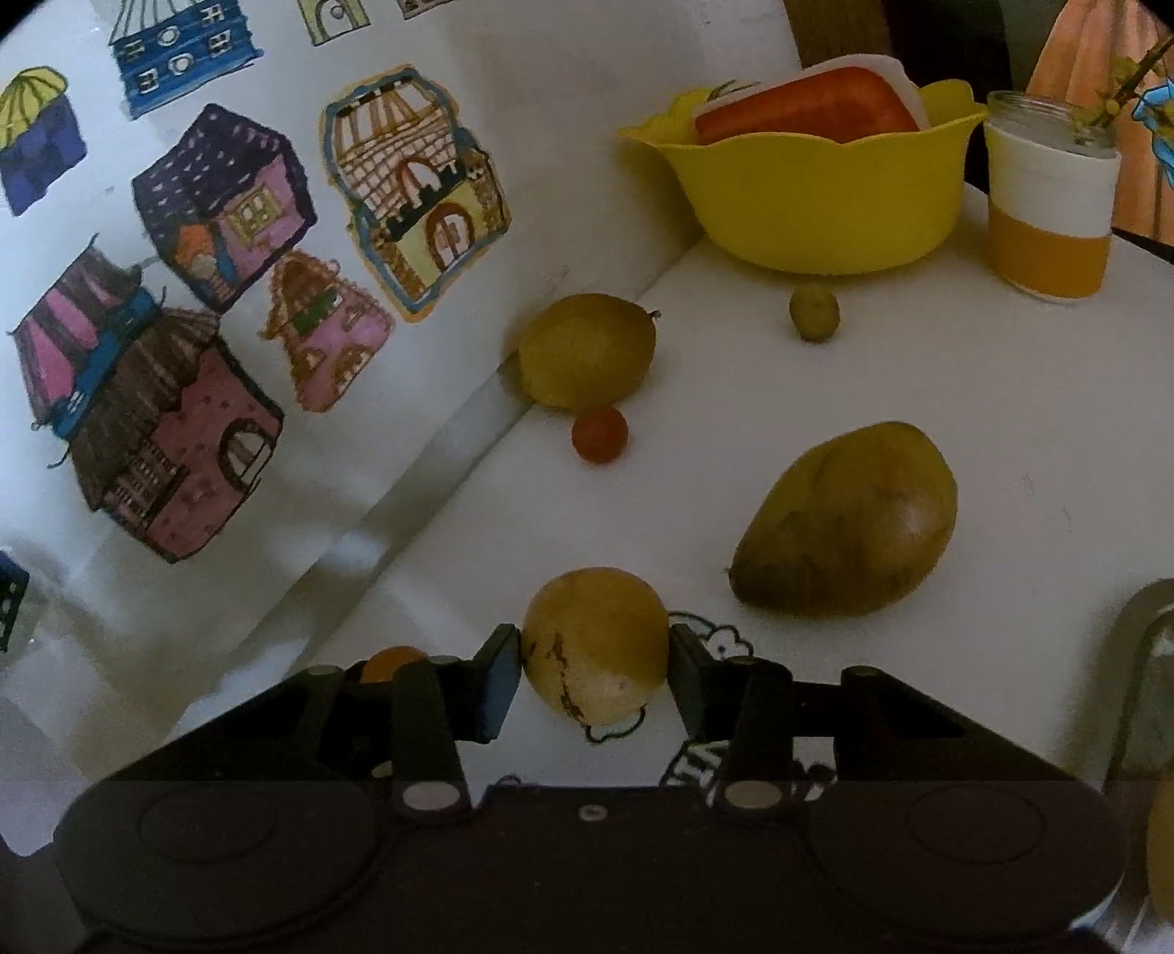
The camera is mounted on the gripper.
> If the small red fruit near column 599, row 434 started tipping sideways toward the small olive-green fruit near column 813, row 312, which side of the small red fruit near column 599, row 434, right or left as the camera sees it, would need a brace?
right
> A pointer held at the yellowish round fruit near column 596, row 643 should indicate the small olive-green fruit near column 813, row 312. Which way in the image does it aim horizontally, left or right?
right
